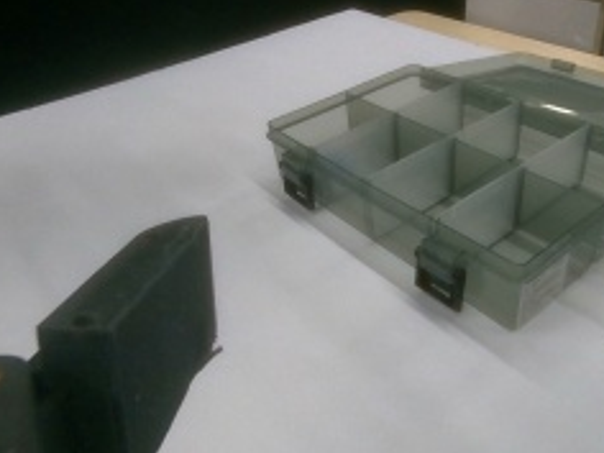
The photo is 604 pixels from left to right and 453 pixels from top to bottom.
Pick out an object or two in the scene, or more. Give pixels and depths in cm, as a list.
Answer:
- box [490,188]: 26.5 cm

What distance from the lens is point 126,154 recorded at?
0.43 m

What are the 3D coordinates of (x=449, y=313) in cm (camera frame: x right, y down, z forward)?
(6.9, 4.1, 25.7)

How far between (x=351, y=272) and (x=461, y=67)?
0.23m

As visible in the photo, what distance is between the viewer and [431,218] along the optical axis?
0.25 meters

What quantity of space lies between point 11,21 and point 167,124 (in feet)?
1.24

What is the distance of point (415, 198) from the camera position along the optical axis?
31.3 centimetres

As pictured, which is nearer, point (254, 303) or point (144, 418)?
point (144, 418)

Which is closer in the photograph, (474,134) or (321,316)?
(321,316)

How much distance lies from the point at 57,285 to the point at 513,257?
24.5cm

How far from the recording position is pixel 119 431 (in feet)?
0.23

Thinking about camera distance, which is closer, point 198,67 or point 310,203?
point 310,203

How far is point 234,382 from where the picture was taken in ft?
0.80

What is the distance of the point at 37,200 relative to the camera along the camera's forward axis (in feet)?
1.30

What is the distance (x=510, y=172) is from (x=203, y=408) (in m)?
0.18

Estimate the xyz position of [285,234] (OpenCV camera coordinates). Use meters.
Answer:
(-0.009, 0.004, 0.325)

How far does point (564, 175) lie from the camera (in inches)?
11.88

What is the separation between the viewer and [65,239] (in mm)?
354
